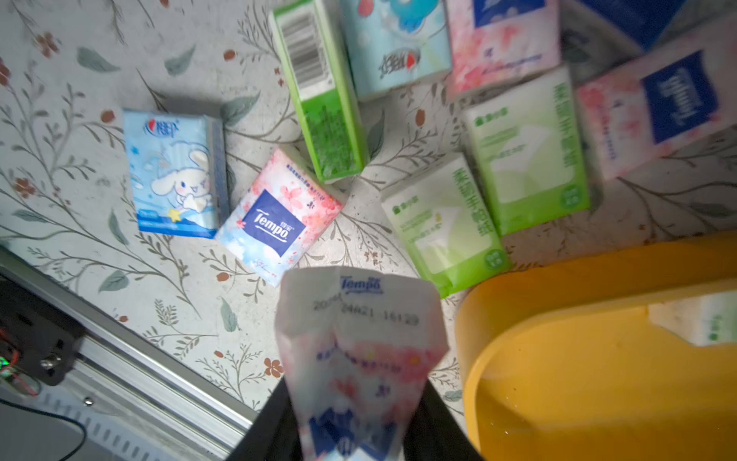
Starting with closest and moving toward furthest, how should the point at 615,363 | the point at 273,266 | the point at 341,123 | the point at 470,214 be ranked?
the point at 341,123, the point at 470,214, the point at 273,266, the point at 615,363

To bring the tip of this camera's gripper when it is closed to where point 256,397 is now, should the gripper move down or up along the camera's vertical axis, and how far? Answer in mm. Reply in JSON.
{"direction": "down", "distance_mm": 98}

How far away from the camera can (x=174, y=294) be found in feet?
0.720

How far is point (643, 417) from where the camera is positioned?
0.202m

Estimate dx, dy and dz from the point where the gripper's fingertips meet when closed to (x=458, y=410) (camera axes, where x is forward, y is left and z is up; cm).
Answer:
(12.8, -8.7, -9.9)

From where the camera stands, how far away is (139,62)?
0.581ft

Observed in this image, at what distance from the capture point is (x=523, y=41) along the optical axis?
5.12 inches

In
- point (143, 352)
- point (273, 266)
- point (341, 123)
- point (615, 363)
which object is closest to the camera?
point (341, 123)

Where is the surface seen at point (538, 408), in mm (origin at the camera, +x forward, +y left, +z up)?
(211, -148, -139)

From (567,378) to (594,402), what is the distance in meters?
0.030

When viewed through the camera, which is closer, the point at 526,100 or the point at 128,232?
the point at 526,100

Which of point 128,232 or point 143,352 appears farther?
point 143,352

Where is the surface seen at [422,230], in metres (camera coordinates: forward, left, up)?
(0.159, -0.040, -0.003)

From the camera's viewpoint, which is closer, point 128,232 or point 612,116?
point 612,116

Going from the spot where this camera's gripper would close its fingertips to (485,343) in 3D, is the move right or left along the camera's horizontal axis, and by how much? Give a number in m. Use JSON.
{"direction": "right", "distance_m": 0.065}

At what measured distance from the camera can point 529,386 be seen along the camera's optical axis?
0.206 meters

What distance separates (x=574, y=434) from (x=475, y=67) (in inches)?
10.50

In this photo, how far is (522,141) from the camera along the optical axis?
0.141 metres

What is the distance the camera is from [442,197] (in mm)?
153

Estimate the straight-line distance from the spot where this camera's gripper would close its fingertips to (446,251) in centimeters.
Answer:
9.2

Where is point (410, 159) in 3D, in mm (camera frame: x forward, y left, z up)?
(178, -37, 42)

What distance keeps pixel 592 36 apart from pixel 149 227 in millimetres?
286

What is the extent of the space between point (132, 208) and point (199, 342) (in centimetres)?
11.9

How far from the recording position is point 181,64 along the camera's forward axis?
175 millimetres

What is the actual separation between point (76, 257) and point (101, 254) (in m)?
0.024

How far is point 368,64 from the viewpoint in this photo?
0.465 ft

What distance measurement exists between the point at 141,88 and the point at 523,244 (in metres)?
0.290
